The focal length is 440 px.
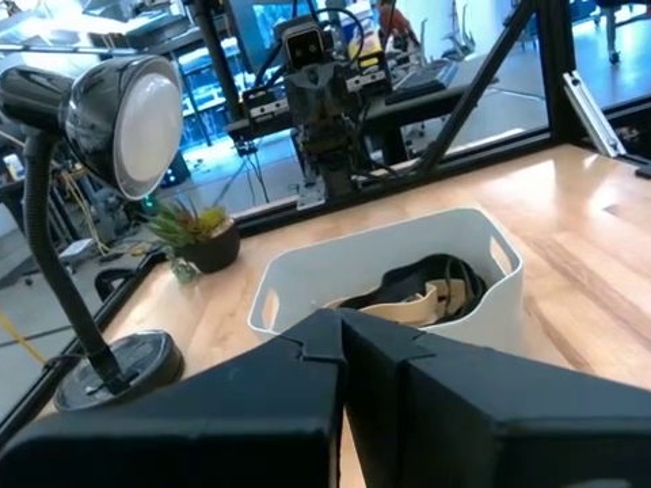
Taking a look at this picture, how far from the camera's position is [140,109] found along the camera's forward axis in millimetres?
356

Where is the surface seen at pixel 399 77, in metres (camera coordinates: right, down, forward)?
(0.225, -0.513, 1.382)

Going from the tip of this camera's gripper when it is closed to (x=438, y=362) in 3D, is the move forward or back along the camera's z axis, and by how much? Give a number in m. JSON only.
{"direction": "back", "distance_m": 0.048}

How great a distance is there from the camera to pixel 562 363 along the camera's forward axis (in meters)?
0.316

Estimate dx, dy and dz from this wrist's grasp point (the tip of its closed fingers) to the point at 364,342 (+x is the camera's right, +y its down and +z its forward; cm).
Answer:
(0.6, -0.2, -2.8)

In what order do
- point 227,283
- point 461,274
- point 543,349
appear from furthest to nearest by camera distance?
point 227,283, point 461,274, point 543,349

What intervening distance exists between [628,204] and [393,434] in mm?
532

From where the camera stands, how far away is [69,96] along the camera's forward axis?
1.176ft

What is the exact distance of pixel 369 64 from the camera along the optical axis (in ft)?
1.872

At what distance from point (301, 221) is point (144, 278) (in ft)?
0.944

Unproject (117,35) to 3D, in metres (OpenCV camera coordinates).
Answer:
(-2.160, -2.160, 4.391)

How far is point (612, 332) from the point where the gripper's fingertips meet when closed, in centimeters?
30.2

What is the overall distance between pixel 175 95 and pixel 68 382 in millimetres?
305

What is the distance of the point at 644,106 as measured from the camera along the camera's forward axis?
0.700m

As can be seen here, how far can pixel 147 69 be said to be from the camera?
14.23 inches

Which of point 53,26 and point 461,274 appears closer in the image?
point 461,274

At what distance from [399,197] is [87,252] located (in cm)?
429.3

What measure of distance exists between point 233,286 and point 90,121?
30.3 cm

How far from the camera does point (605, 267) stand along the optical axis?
400 mm

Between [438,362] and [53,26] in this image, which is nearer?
[438,362]

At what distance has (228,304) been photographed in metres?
0.552

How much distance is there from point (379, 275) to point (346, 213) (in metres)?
0.317

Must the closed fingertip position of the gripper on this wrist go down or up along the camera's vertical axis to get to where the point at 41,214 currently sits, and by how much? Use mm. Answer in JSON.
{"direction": "up", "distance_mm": 48}

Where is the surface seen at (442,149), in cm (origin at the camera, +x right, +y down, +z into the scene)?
(18.6, -15.1, 72.3)

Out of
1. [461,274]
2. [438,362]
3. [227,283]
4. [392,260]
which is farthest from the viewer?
[227,283]

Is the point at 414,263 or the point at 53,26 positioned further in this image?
the point at 53,26

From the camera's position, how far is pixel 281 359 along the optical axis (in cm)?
6.5
